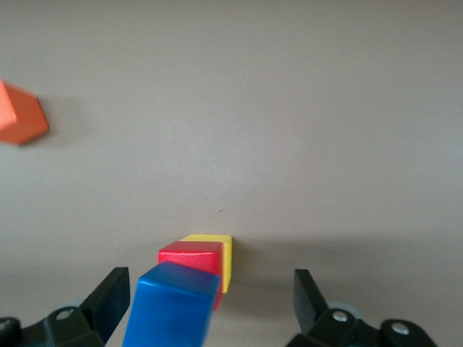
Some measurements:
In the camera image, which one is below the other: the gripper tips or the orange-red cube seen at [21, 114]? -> The gripper tips.
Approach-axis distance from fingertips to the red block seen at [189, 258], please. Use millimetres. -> 61mm.
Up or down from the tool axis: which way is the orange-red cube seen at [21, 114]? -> Up.
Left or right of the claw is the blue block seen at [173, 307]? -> Left.
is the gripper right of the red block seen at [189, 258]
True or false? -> True.
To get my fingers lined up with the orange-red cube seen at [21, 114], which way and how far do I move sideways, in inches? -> Left: 9.0in.
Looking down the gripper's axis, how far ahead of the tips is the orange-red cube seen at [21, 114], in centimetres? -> 16.5cm.
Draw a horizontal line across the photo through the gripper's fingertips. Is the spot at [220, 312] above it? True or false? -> False.
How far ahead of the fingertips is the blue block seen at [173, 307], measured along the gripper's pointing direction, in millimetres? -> 9mm.
